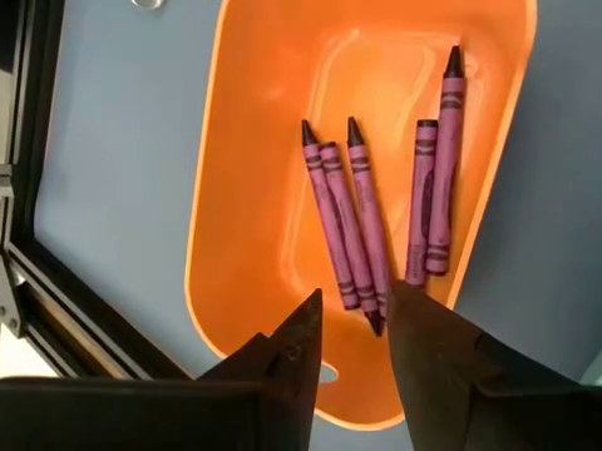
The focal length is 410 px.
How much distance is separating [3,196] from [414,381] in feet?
1.20

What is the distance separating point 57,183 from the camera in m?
0.32

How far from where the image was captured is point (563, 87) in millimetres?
145

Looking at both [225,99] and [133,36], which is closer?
[225,99]

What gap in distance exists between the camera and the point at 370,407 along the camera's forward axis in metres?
0.14

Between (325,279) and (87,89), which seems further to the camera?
(87,89)

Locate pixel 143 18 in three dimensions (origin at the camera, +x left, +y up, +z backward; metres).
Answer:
(0.097, 0.128, -0.251)

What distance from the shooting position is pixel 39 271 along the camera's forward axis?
0.32 metres

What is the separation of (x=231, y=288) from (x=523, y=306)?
0.405ft

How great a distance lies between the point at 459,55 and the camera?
0.507 ft

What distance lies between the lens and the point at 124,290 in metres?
0.29

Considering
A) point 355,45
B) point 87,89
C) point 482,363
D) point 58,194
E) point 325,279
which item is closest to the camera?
point 482,363

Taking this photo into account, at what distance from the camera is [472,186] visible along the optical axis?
156 millimetres

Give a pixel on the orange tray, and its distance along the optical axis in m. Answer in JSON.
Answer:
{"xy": [251, 150], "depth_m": 0.176}

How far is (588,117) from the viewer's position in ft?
0.47

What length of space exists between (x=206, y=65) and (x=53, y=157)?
172 millimetres

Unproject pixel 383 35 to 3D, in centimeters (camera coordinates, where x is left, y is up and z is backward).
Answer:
(-3.5, 8.0, -17.0)

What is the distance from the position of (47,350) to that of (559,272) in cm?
36.4
